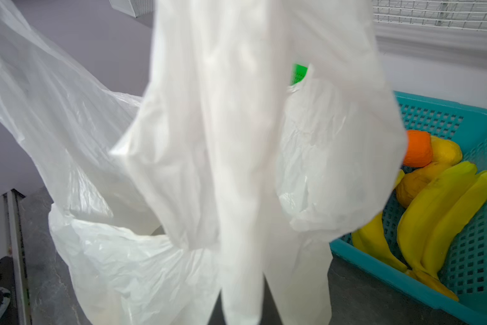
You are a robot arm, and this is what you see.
Q1. Would a small move of the gripper to the camera's left take it farther from the yellow toy fruit at [417, 180]?
A1. yes

Q2. Suppose a fan blew on the teal basket at [482, 271] from the side that faces away from the centre of the picture. Which way would it get pushed, right or left?
A2. left

Q3. Would swinging the camera left bring the teal basket at [482, 271] closer to the middle of the image?
A3. no

